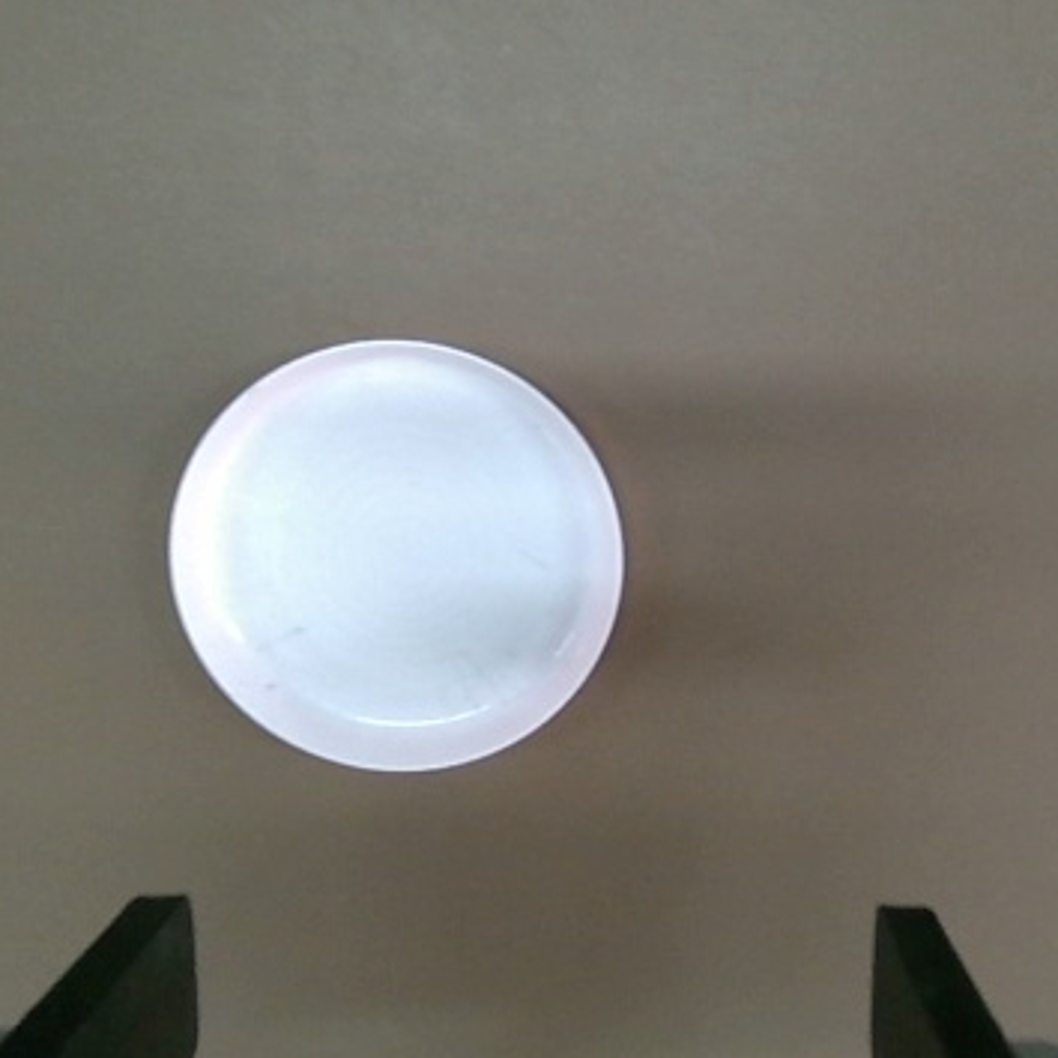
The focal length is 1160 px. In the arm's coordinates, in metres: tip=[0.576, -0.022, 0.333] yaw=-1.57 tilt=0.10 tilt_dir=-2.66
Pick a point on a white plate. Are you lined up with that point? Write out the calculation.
White plate: pixel (396, 554)
Where the gripper would land: (549, 494)
Error right in the picture: about -0.066 m
Error up in the picture: about -0.024 m
Picture right, in the arm's axes = (cos(yaw), sin(yaw)) = (cos(-1.57), sin(-1.57)) = (0.001, -1.000)
Picture up, in the arm's axes = (-sin(yaw), cos(yaw)) = (1.000, 0.001)
Move = error right * picture right + error up * picture up = -0.066 * (0.001, -1.000) + (-0.024) * (1.000, 0.001) = (-0.024, 0.066) m
New position = tip + move = (0.576, -0.022) + (-0.024, 0.066) = (0.552, 0.044) m
Distance to move = sqrt((-0.024)^2 + 0.066^2) = 0.070 m
Lined up (within 0.02 m)? 0.070 >= 0.02, so no
